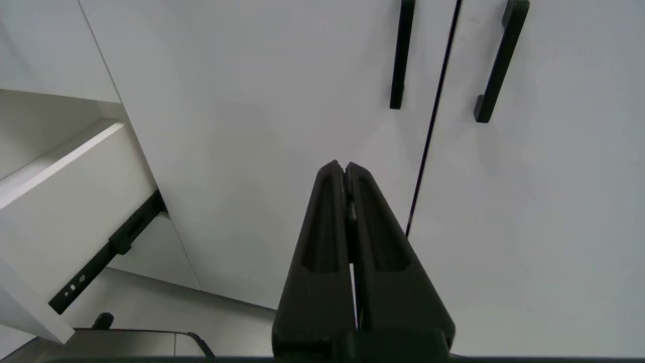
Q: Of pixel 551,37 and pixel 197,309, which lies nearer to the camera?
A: pixel 551,37
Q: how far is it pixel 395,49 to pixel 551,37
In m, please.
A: 0.13
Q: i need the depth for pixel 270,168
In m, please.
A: 0.44
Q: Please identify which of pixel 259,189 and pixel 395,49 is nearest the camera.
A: pixel 395,49
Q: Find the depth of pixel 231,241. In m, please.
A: 0.57
